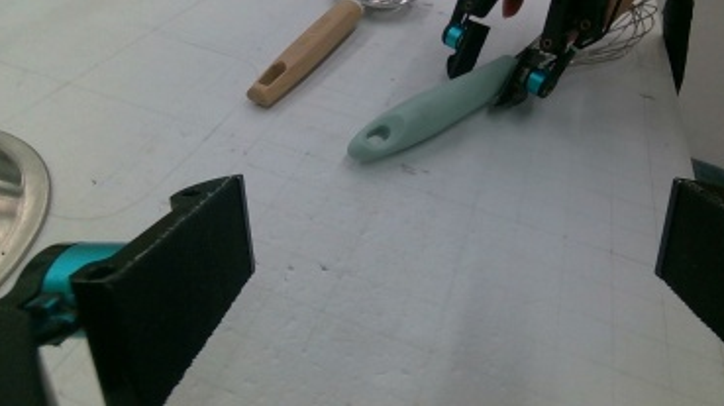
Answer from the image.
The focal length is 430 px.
the pale wooden handle breadth ... 2 cm
camera depth of the pale wooden handle ... 30 cm
